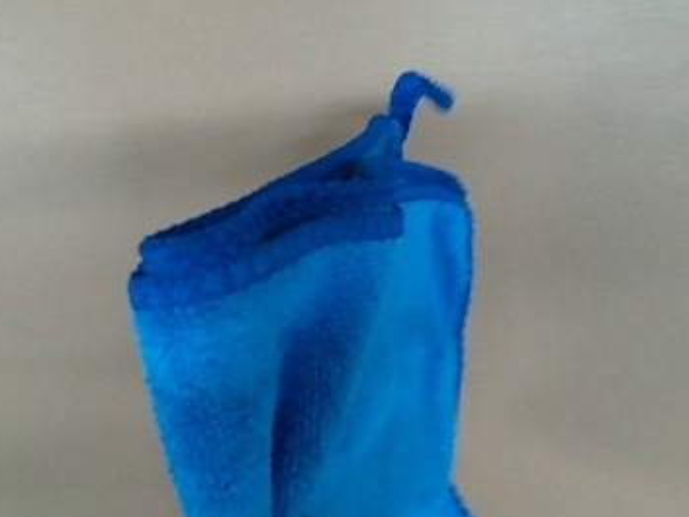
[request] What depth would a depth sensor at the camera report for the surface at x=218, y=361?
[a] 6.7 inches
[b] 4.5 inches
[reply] [b]
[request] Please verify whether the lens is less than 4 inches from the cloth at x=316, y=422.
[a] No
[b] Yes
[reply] [a]
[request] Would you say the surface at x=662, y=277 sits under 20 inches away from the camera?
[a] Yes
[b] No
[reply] [a]
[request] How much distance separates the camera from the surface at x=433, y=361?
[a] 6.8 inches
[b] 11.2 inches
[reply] [a]
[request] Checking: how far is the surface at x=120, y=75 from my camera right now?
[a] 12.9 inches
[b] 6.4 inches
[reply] [a]
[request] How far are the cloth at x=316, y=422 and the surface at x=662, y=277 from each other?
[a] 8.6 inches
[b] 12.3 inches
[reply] [a]
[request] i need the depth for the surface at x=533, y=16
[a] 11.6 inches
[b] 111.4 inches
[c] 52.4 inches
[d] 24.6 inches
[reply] [a]
